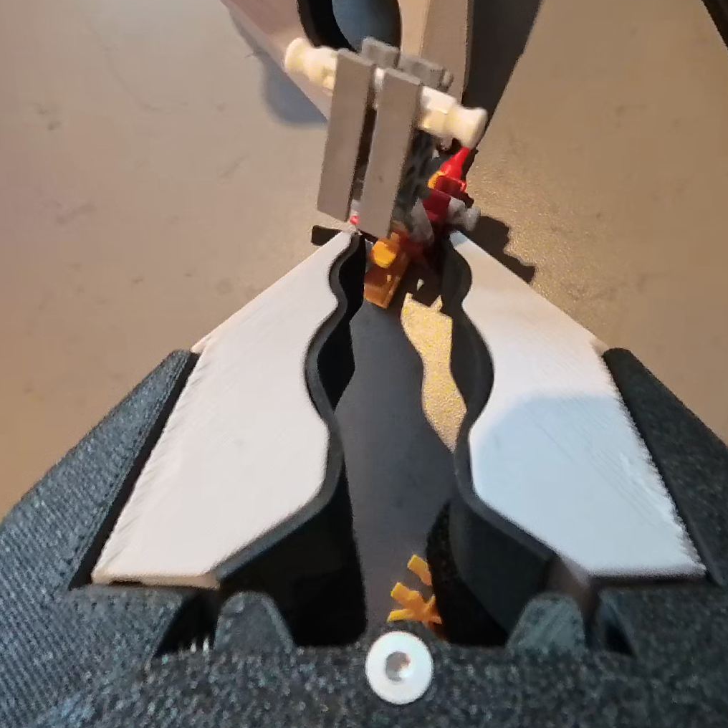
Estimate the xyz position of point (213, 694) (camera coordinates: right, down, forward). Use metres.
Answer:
(-0.012, 0.027, 0.054)

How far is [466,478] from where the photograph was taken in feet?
0.246

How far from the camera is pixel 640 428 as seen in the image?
79 millimetres

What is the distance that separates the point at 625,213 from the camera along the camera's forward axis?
0.460 ft

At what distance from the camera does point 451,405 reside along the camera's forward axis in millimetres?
149

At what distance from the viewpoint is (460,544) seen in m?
0.083

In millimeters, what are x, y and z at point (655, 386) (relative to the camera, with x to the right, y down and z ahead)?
(45, 3, 85)

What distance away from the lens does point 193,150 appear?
0.563 feet

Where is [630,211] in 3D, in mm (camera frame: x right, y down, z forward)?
(70, -40, 140)

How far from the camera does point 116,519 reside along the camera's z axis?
0.242ft

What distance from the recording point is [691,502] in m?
0.069

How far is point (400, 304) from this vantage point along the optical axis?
0.154 m
